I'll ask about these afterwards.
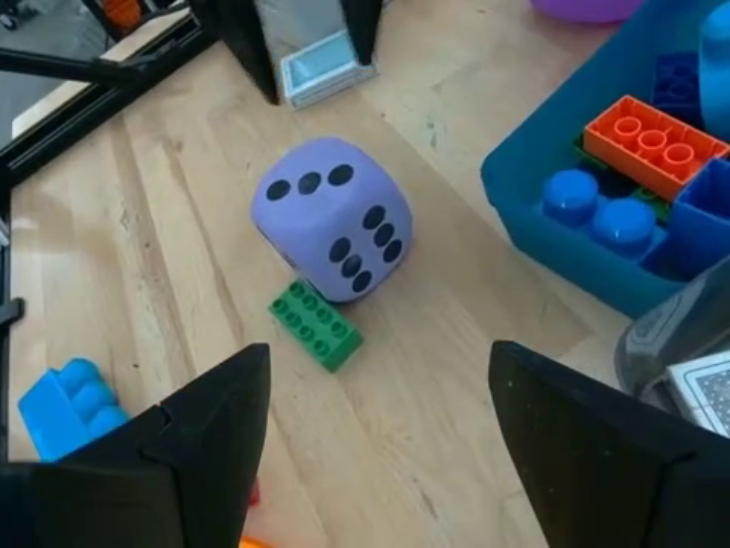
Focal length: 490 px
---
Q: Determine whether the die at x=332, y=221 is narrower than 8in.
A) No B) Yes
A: B)
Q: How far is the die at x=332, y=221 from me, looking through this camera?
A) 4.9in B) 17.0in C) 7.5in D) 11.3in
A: D)
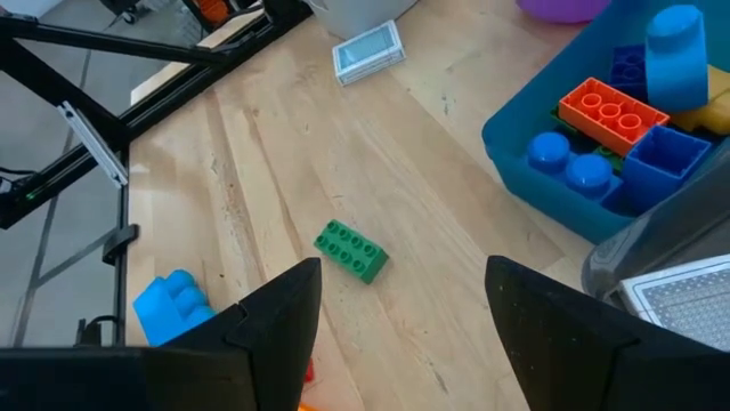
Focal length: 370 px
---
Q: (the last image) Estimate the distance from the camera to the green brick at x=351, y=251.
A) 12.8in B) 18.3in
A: A)
